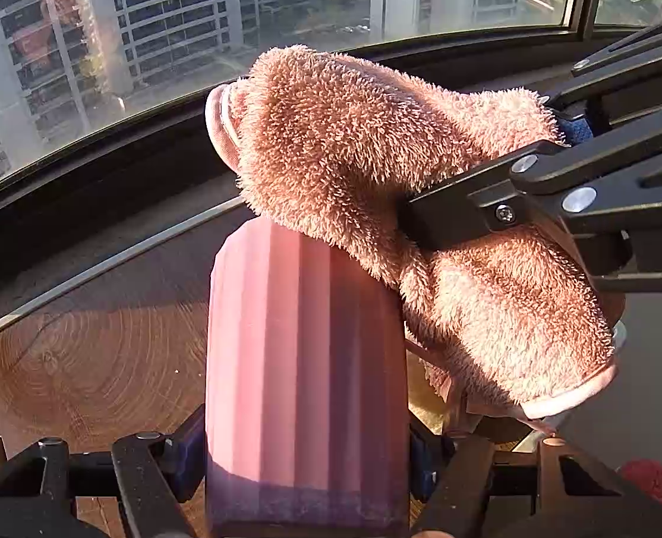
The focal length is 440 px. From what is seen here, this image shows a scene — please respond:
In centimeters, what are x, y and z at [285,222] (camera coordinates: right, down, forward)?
(-1.2, -1.2, 11.9)

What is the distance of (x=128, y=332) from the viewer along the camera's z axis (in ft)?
0.838

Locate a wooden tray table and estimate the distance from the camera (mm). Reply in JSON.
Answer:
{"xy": [88, 356], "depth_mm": 242}

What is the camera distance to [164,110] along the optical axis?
374 mm

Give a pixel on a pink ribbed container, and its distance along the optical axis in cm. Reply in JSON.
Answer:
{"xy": [304, 378], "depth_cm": 9.4}

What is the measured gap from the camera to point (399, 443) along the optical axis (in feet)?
0.308

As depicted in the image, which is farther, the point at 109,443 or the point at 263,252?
the point at 109,443

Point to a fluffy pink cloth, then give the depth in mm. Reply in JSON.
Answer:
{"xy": [367, 160], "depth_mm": 115}

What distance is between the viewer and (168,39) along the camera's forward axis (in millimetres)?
352

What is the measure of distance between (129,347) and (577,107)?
255mm

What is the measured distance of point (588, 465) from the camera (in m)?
0.074

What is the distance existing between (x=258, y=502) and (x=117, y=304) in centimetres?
22.9

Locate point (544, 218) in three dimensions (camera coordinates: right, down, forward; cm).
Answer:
(4.4, -1.1, 8.5)

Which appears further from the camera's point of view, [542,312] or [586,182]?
[542,312]

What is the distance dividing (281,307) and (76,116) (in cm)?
34.5

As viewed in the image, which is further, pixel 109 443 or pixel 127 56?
pixel 127 56

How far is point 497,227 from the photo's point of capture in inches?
3.93

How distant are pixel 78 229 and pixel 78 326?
108 millimetres

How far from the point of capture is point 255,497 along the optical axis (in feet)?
0.267

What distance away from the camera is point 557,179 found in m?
0.077
